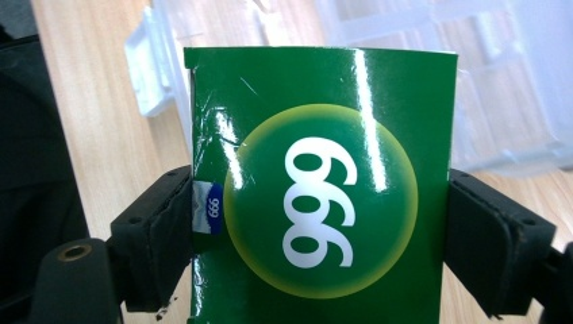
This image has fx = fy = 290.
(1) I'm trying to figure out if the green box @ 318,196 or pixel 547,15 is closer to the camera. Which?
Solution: The green box @ 318,196 is closer.
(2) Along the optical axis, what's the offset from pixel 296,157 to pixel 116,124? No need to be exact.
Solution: 0.22 m more distance.
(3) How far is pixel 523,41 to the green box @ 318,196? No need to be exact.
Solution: roughly 0.40 m
